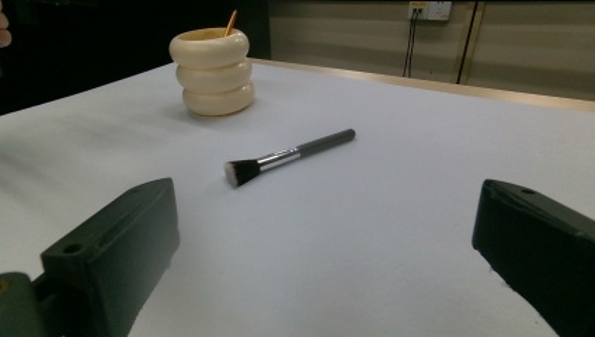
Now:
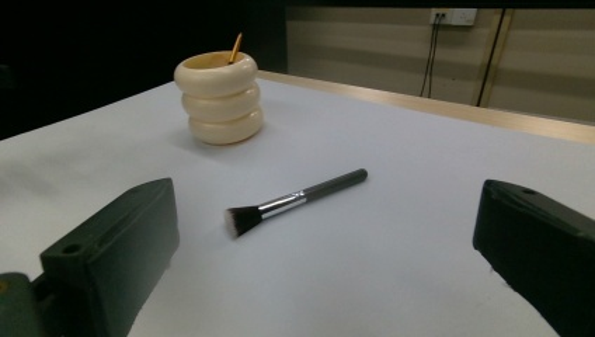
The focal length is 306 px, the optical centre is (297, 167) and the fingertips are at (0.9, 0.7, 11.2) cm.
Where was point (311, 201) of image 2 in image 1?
[305, 156]
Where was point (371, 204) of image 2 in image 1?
[360, 157]
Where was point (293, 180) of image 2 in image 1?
[286, 140]
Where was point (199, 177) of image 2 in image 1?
[196, 143]
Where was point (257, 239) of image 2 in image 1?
[256, 188]
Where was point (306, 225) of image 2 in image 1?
[301, 175]
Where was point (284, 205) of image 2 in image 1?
[280, 159]
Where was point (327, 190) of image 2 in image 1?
[319, 147]
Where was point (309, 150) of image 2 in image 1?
[300, 118]
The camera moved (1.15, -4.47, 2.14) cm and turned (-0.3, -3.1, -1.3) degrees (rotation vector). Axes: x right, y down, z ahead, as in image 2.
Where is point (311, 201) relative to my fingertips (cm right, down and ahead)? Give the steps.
In image 1: (305, 156)
Lens distortion: small
With the camera's turn undone = (305, 156) rotated by (0.3, 3.1, 1.3) degrees = (322, 155)
Shift in y = 155 - 201 = -46 px
Pixels from centre = 155 - 167 = -12 px
Depth = (focal length * move down - pixels from centre * move ahead) / shift = (306 * (-4.47) - (-12) * 2.14) / (-46) = (-1367.82 - (-25.68)) / (-46) = -1342.14 / (-46) = 29.2 cm
Right of the camera = (x - centre x) * depth / focal length = (311 - 297) * 29.2 / 306 = 1.3 cm
Down from the camera = (y - centre y) * depth / focal length = (201 - 167) * 29.2 / 306 = 3.2 cm
Offset = (right, down, depth) - fingertips = (1.3, 3.2, 29.2) - (0.9, 0.7, 11.2) = (0.4, 2.5, 18.0) cm
Would the fingertips close on that exact spot? no
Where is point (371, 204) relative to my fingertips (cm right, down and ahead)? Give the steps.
In image 1: (360, 157)
Lens distortion: small
With the camera's turn undone = (360, 157) rotated by (0.3, 3.1, 1.3) degrees = (378, 157)
Shift in y = 157 - 204 = -47 px
Pixels from centre = 157 - 167 = -10 px
Depth = (focal length * move down - pixels from centre * move ahead) / shift = (306 * (-4.47) - (-10) * 2.14) / (-47) = (-1367.82 - (-21.4)) / (-47) = -1346.42 / (-47) = 28.6 cm
Right of the camera = (x - centre x) * depth / focal length = (371 - 297) * 28.6 / 306 = 6.9 cm
Down from the camera = (y - centre y) * depth / focal length = (204 - 167) * 28.6 / 306 = 3.5 cm
Offset = (right, down, depth) - fingertips = (6.9, 3.5, 28.6) - (0.9, 0.7, 11.2) = (6.0, 2.8, 17.4) cm
Would the fingertips close on that exact spot? no
